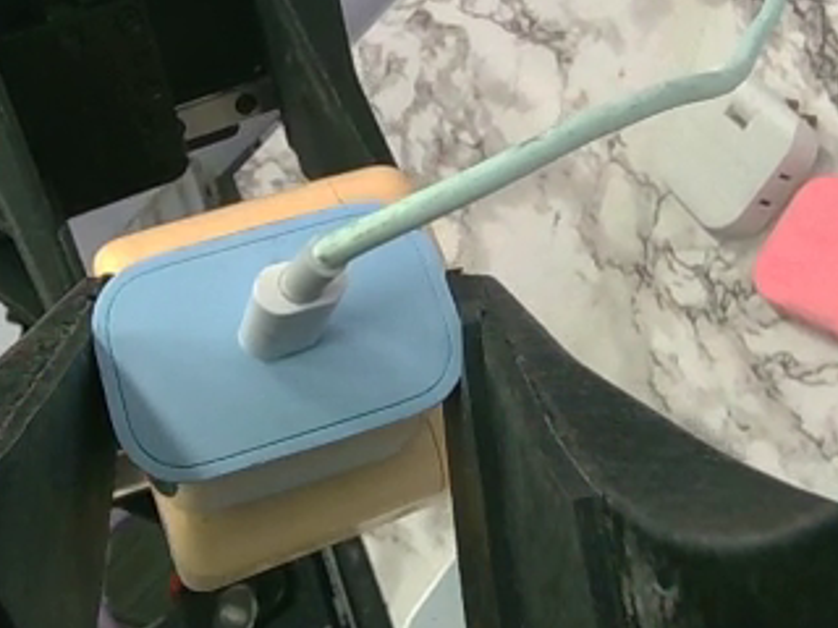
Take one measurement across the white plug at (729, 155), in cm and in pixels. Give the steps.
Real size: about 5.6 cm
Endpoints: (689, 208), (773, 98)
Size in pixels = sqrt((773 - 689)^2 + (208 - 98)^2) = 138 px
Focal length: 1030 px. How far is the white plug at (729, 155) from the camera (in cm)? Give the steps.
Depth = focal length * real size / size in pixels = 1030 * 5.6 / 138 = 41.8 cm
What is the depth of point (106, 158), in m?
0.250
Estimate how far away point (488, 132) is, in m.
0.571
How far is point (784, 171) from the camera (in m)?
0.398
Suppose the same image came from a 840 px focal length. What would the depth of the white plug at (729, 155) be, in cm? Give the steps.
Depth = focal length * real size / size in pixels = 840 * 5.6 / 138 = 34.1 cm
